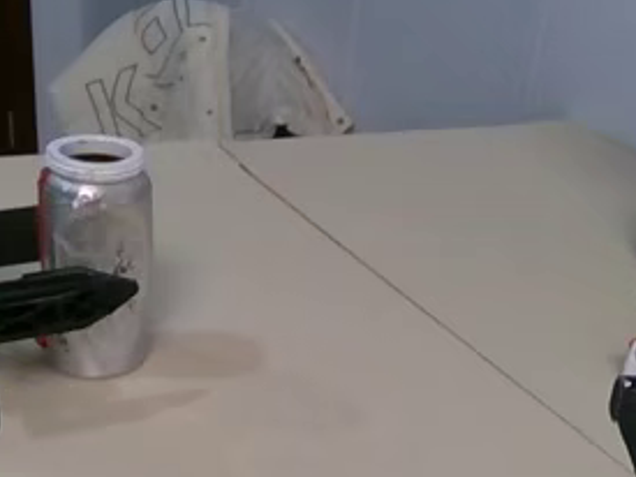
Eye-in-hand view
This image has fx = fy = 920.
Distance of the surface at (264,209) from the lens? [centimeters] 69.2
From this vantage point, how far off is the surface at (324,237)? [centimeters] 64.9
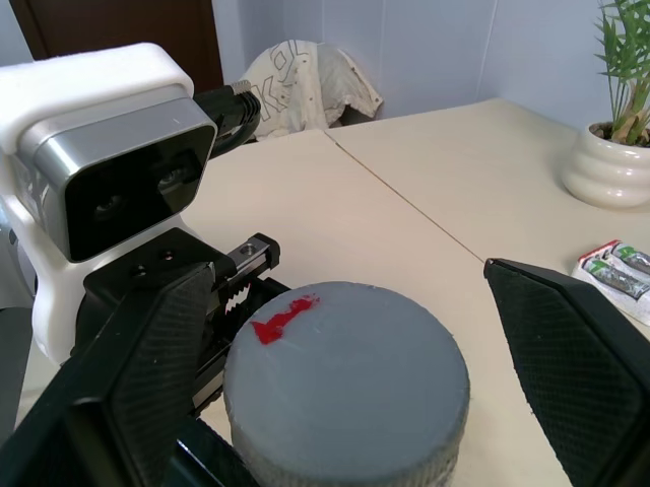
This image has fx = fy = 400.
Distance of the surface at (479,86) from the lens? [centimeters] 83.8
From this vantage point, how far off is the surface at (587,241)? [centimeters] 42.4
